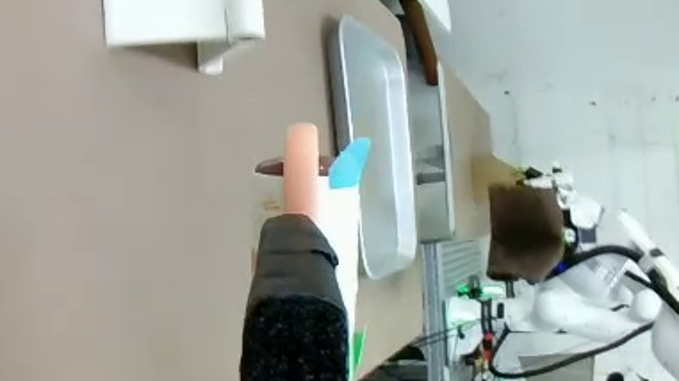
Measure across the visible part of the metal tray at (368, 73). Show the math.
Real span ≈ 37.1 cm
Opposite edges: (363, 25), (384, 276)
Span in pixels = √((384 - 363)² + (276 - 25)²) = 252 px
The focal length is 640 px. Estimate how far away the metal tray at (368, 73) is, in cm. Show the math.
Distance from the camera = focal length × real span / span in pixels = 640 × 37.1 / 252 = 94.2 cm
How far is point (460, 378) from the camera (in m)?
2.427
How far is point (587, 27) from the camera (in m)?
3.696
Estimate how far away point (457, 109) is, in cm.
234.0
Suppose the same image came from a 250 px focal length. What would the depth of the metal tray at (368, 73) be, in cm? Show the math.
Distance from the camera = focal length × real span / span in pixels = 250 × 37.1 / 252 = 36.8 cm
